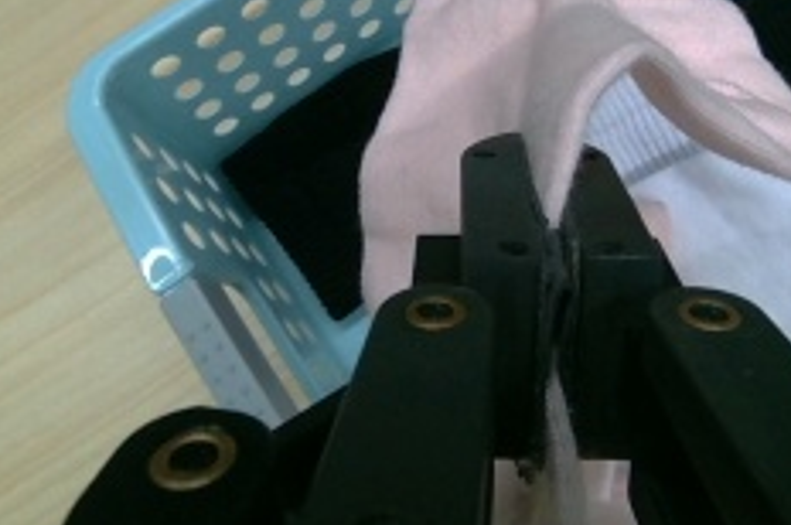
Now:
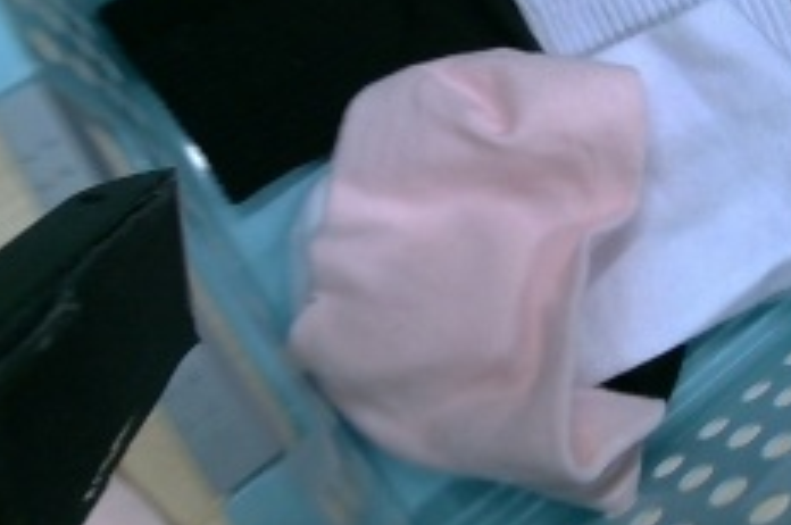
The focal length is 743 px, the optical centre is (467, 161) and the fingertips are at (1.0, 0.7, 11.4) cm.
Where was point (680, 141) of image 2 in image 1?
[709, 258]
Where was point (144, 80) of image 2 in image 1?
[259, 219]
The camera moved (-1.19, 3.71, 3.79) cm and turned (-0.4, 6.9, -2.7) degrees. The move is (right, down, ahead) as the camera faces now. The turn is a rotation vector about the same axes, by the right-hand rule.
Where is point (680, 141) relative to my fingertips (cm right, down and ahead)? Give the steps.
Same point in image 1: (709, 258)
Lens distortion: small
With the camera's turn undone = (709, 258) rotated by (0.4, -6.9, 2.7) degrees = (609, 259)
Disparity in y = 259 - 141 = 118 px
Pixels from centre = 259 - 161 = 98 px
Depth = (focal length · move down - pixels from centre · move ahead) / disparity = (743 · 3.71 - 98 · 3.79) / 118 = (2756.53 - 371.42) / 118 = 2385.11 / 118 = 20.2 cm
Right of the camera = (x - centre x) · depth / focal length = (680 - 467) · 20.2 / 743 = 5.8 cm
Down from the camera = (y - centre y) · depth / focal length = (141 - 161) · 20.2 / 743 = -0.5 cm
Offset = (right, down, depth) - fingertips = (5.8, -0.5, 20.2) - (1.0, 0.7, 11.4) = (4.8, -1.2, 8.8) cm
Between the fingers? no
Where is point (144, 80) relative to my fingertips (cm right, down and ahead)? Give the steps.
Same point in image 1: (259, 219)
Lens distortion: small
With the camera's turn undone = (259, 219) rotated by (0.4, -6.9, 2.7) degrees = (156, 204)
Disparity in y = 204 - 80 = 124 px
Pixels from centre = 204 - 161 = 43 px
Depth = (focal length · move down - pixels from centre · move ahead) / disparity = (743 · 3.71 - 43 · 3.79) / 124 = (2756.53 - 162.97) / 124 = 2593.56 / 124 = 20.9 cm
Right of the camera = (x - centre x) · depth / focal length = (144 - 467) · 20.9 / 743 = -9.1 cm
Down from the camera = (y - centre y) · depth / focal length = (80 - 161) · 20.9 / 743 = -2.3 cm
Offset = (right, down, depth) - fingertips = (-9.1, -2.3, 20.9) - (1.0, 0.7, 11.4) = (-10.1, -3.0, 9.5) cm
Between the fingers? no
